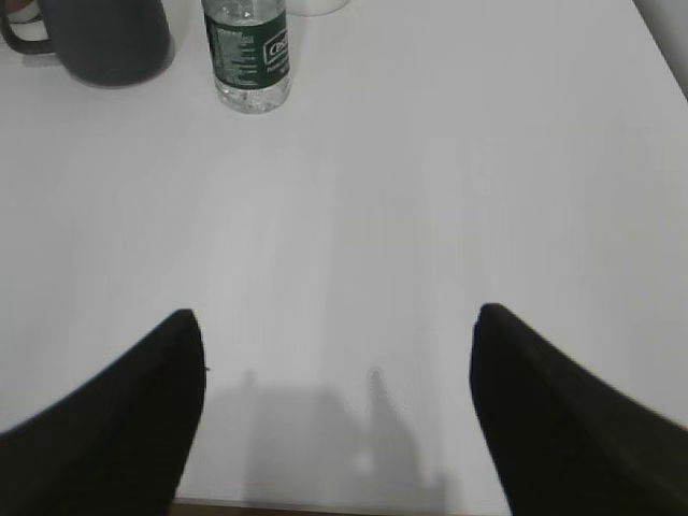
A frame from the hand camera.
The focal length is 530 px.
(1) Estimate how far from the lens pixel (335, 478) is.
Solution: It's 25.7 centimeters away.
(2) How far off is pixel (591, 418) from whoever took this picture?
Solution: Approximately 7.7 centimeters.
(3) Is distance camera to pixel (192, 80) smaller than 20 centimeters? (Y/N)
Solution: N
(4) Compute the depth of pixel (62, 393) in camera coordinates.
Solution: The depth is 27.6 centimeters.
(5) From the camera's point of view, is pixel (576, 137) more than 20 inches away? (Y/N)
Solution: N
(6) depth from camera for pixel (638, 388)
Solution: Approximately 28.9 centimeters.
